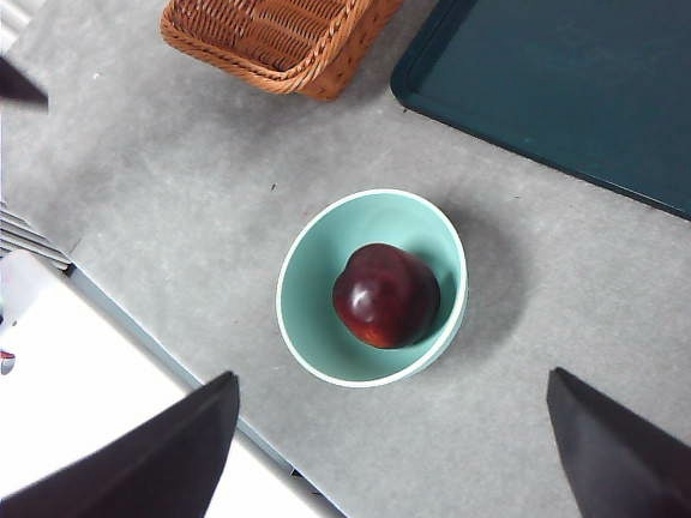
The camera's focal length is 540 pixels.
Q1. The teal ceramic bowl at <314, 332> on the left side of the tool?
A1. Yes

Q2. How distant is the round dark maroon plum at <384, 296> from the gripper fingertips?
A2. It's 17.8 cm.

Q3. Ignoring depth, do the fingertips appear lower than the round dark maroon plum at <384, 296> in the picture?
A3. Yes.

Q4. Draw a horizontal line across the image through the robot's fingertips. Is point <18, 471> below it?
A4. Yes.

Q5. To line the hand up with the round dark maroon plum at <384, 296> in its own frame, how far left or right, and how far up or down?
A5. Shift 0.6 cm left and 5.7 cm down.

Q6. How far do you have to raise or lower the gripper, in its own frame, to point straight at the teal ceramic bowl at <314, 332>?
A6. Shift 9.3 cm down.

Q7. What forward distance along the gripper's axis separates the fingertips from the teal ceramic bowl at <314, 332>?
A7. Around 19.1 cm forward.

